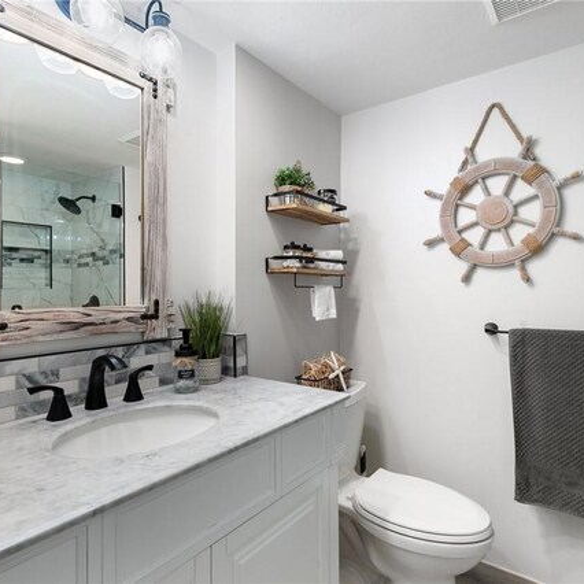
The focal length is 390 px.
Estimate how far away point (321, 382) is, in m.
1.751
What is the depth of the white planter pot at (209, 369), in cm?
143.8
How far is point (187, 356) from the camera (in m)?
1.342
